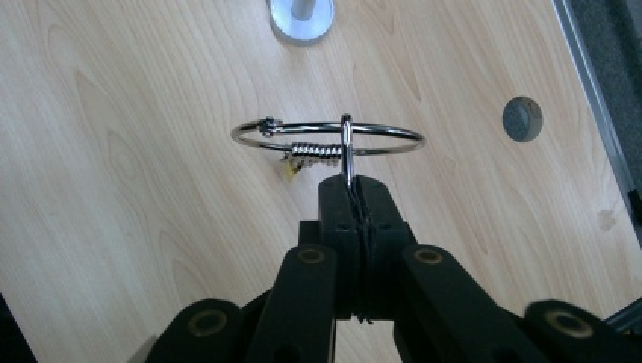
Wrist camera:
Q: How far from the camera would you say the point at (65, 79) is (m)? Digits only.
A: 0.281
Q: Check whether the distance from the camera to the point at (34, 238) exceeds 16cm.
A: yep
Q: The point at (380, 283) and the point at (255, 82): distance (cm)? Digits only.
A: 26.8
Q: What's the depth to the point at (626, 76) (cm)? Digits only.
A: 109.4
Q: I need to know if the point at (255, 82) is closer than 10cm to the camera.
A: nope
